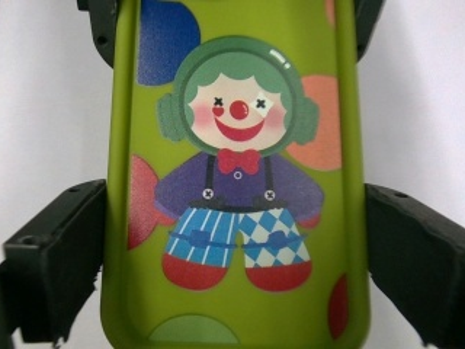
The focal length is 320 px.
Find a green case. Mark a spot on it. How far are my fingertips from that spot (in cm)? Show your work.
Where the fingertips would meet: at (225, 198), depth ≈ 11.2 cm
Green case: at (236, 258), depth ≈ 8.0 cm
Forward = object depth − fingertip depth = 8.0 − 11.2 = -3.2 cm
Right of the fingertips ≈ 0.0 cm
Down from the fingertips ≈ 1.3 cm
Straight-line distance = √(forward² + right² + down²) = √((-3.2)² + 0.0² + 1.3²) = 3.5 cm
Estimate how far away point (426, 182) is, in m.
0.178
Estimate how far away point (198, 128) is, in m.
0.084
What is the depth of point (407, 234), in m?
0.069
